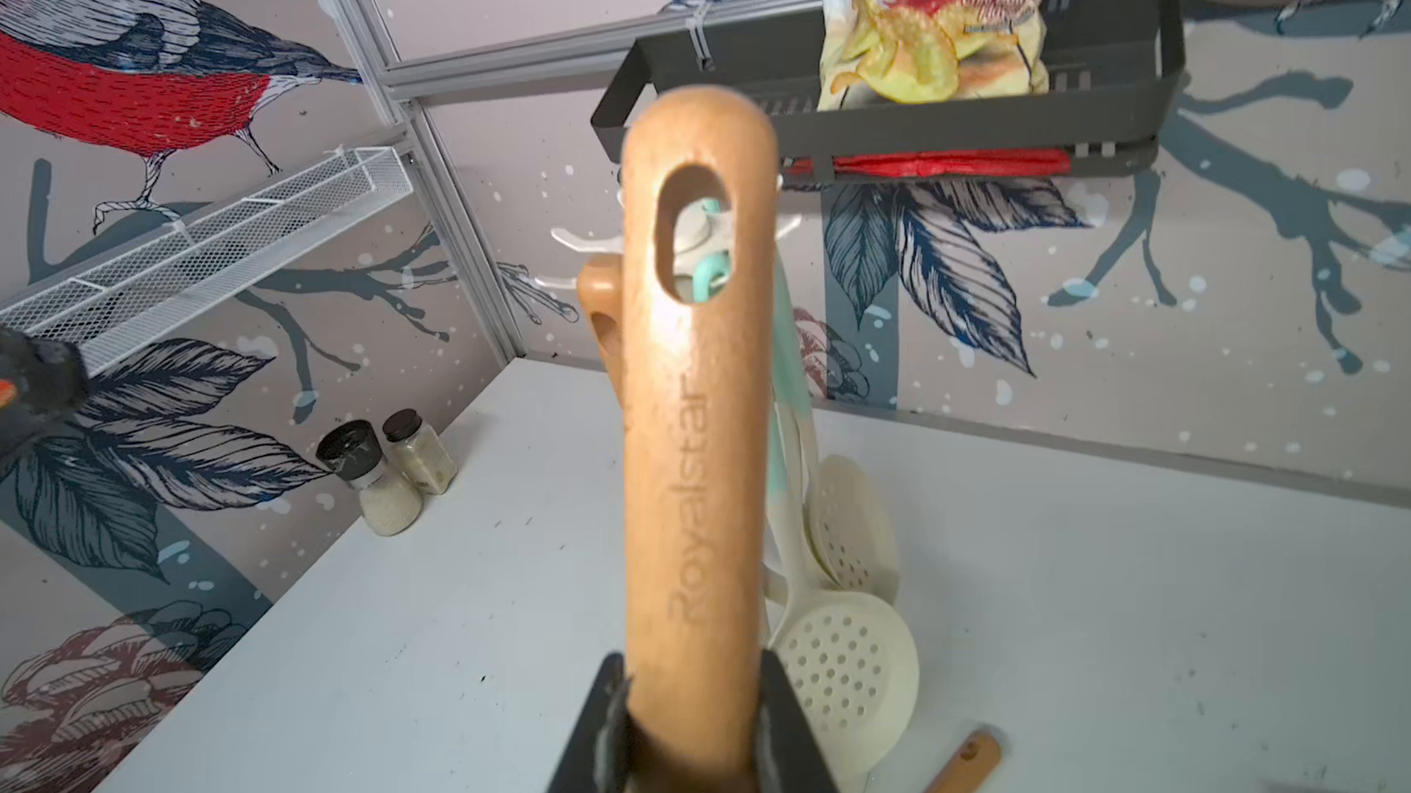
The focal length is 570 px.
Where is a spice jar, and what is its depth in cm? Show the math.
Location: (352, 451)
Edge pixels: (335, 429), (408, 526)
Apparent size = √((408 - 335)² + (526 - 429)²) = 121 px
Real size ≈ 13.9 cm
Distance = focal length × real size / apparent size = 570 × 13.9 / 121 = 65.5 cm
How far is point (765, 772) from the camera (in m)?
0.076
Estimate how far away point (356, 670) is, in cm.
56.7
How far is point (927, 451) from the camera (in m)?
0.621
